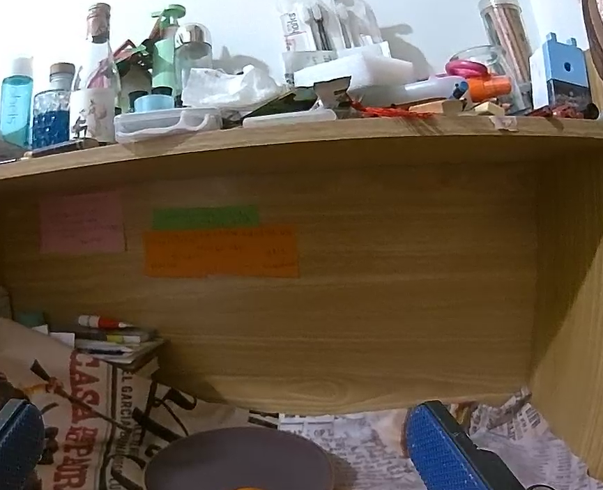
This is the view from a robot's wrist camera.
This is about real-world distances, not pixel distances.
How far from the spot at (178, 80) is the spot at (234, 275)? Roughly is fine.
About 25 cm
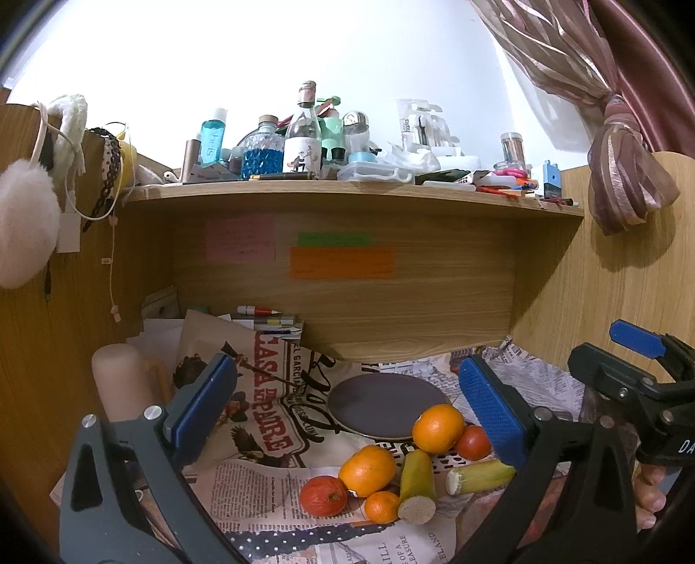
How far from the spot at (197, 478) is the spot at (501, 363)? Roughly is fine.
About 64 cm
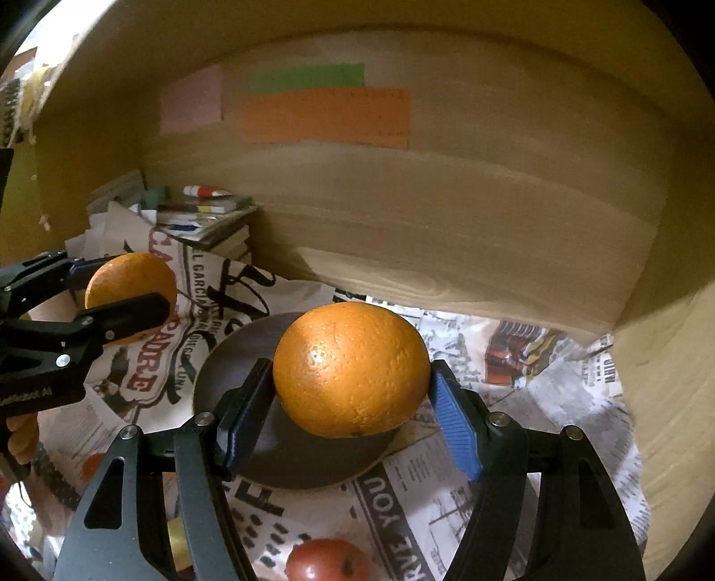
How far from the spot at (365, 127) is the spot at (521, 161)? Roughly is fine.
About 16 cm
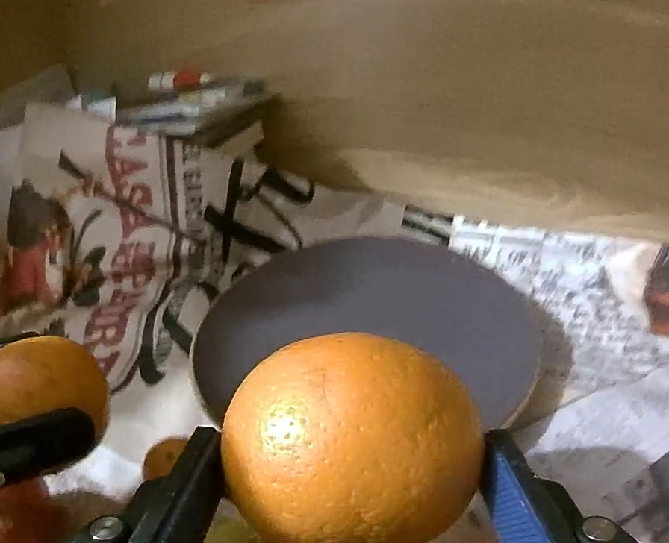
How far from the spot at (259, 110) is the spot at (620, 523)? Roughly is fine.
About 38 cm
